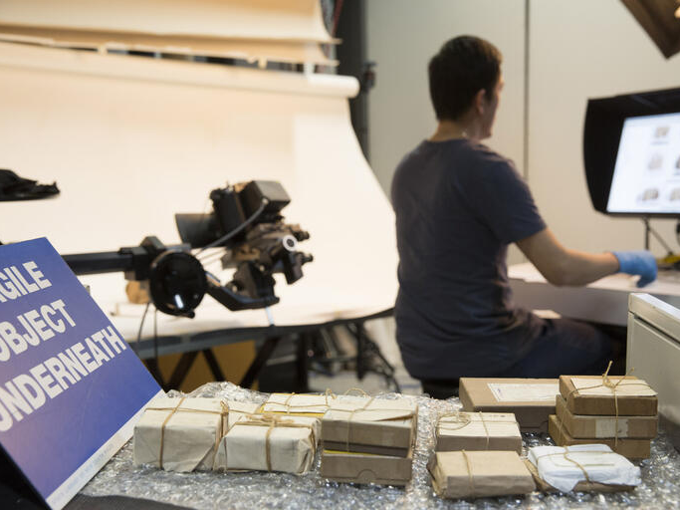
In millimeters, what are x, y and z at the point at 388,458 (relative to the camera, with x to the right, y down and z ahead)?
(60, 251, 708)

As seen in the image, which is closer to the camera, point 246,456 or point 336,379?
point 246,456

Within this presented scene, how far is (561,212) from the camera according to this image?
108 inches

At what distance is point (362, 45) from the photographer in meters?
2.91

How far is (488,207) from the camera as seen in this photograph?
141cm

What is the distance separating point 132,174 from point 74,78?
0.42 metres

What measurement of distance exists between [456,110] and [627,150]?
0.65 meters

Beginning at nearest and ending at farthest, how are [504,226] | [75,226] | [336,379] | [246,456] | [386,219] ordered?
1. [246,456]
2. [504,226]
3. [75,226]
4. [386,219]
5. [336,379]

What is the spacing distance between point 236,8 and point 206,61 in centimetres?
34

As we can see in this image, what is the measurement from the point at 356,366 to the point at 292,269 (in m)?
1.56

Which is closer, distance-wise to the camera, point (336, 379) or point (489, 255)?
point (489, 255)

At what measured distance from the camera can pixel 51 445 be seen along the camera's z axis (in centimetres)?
71

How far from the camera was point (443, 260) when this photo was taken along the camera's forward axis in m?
1.50

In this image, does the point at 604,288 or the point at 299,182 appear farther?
the point at 299,182

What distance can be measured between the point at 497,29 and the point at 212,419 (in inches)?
104

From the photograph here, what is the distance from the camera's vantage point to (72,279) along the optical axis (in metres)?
0.92

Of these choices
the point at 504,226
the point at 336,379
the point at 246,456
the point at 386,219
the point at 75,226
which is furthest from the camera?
the point at 336,379

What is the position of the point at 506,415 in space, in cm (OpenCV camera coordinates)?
(23, 23, 80)

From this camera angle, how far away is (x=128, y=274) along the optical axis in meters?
1.45

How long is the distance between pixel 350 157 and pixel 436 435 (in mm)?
2022

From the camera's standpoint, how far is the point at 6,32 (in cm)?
206

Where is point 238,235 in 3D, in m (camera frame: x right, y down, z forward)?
(-0.28, -0.05, 1.61)

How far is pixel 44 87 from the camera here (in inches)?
85.9
